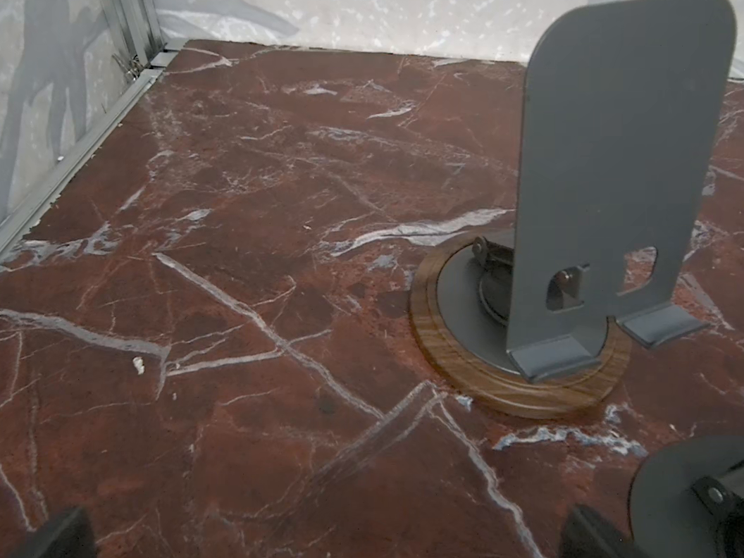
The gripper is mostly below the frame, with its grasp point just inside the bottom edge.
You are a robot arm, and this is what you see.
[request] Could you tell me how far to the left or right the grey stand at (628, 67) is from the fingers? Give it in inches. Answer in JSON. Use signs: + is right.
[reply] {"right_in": 3.3}
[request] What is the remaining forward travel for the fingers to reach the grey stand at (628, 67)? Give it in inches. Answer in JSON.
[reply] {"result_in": 2.9}
